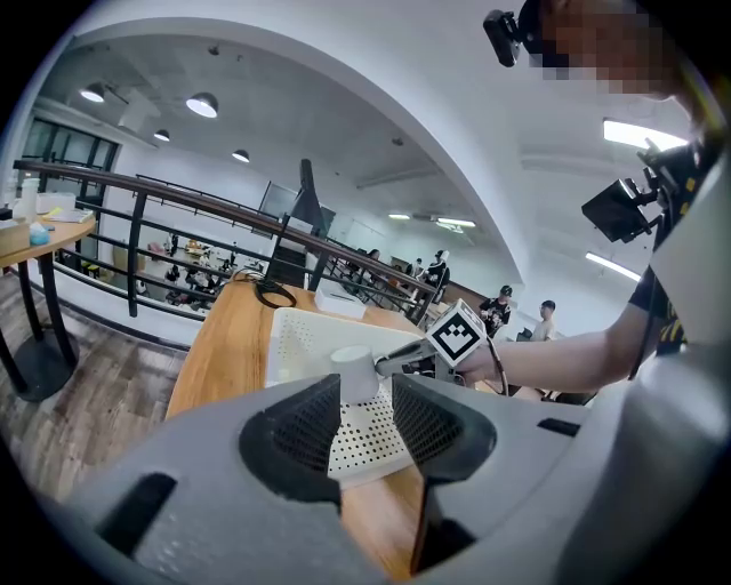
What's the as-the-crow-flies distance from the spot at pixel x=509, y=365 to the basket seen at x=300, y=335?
35.3cm.

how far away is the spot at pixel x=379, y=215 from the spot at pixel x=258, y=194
429.0cm.

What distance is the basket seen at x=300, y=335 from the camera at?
30.0cm.

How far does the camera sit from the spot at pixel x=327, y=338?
32.8cm.

